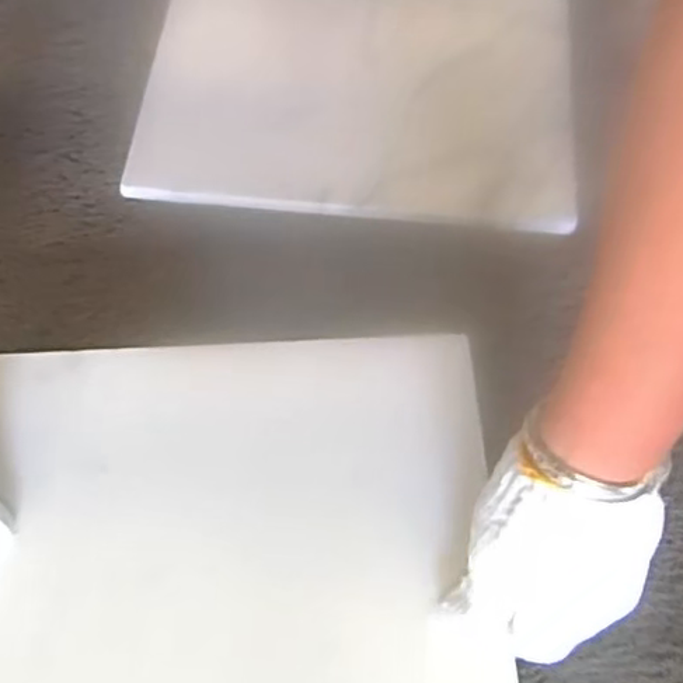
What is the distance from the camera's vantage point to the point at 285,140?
59.2 centimetres

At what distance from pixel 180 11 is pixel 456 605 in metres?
0.499

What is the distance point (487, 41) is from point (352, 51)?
3.82 inches

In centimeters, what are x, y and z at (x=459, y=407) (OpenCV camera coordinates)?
(6.3, 3.7, 45.1)

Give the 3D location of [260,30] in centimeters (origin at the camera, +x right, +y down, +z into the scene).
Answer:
(-6.5, -23.9, 65.3)

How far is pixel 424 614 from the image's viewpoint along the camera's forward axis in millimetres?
401

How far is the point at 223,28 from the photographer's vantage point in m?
0.650

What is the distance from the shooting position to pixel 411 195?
1.774ft

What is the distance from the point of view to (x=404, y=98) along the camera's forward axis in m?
0.601

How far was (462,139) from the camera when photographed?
568 mm

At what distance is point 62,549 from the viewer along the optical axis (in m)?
0.410

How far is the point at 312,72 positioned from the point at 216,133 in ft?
0.299

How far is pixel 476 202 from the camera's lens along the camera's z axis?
54.8 centimetres

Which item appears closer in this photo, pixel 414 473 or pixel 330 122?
pixel 414 473

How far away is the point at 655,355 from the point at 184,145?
0.395 meters

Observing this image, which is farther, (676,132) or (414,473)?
(414,473)

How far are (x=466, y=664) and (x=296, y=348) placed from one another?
0.189 meters

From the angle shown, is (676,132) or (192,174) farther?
(192,174)

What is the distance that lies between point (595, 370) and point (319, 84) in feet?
1.288

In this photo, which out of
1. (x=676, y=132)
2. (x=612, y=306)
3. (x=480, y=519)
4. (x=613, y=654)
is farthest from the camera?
(x=613, y=654)

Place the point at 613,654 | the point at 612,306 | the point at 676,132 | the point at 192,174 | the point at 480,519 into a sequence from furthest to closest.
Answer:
the point at 192,174, the point at 613,654, the point at 480,519, the point at 612,306, the point at 676,132

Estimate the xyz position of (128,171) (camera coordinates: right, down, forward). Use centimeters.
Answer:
(-14.9, -11.7, 56.7)

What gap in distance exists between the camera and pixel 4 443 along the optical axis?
0.427 meters
